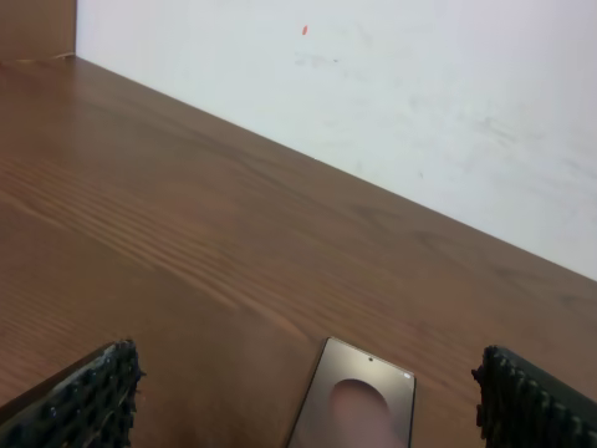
Q: What's the depth of pixel (66, 223) in this frame? Answer in a sentence.
A: I'd estimate 343 mm.
Q: What's the camera depth reading for pixel (36, 345)? Tell me briefly.
A: About 251 mm.
Q: Say whether pixel (19, 224) sits closer to the lens than pixel (424, 62) does. Write 1 for yes and 0 for no.
A: 1
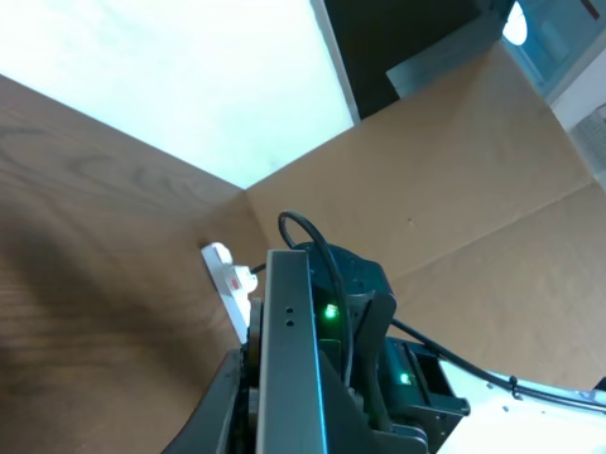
Q: What's the depth of pixel (17, 162) in this frame? Answer in a sentence.
A: I'd estimate 416 mm.
Q: What's the camera depth reading for pixel (460, 169)? Tell me briefly.
A: About 1029 mm.
Q: Say whether pixel (313, 48) sits closer to the lens than pixel (495, 57) does. Write 1 for yes and 0 for no.
A: 1
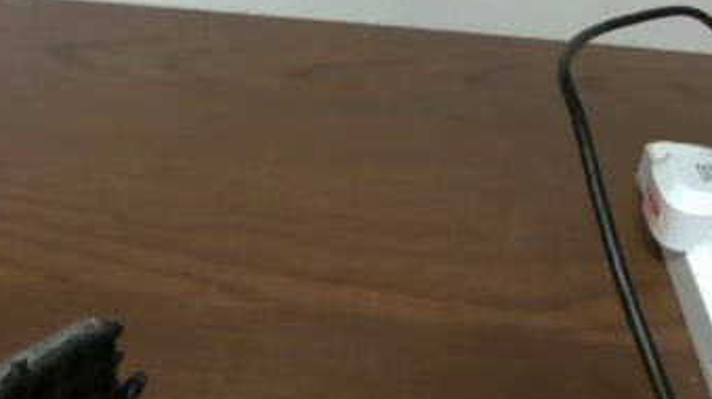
Q: What's the depth of pixel (641, 64) in this frame? Answer in a sentence.
A: I'd estimate 543 mm.
Q: What's the camera depth reading for pixel (652, 328)? Tell me briefly.
A: About 316 mm.
Q: Say whether pixel (122, 91) sits closer to the lens than pixel (419, 194) does. Write 1 for yes and 0 for no.
A: 0
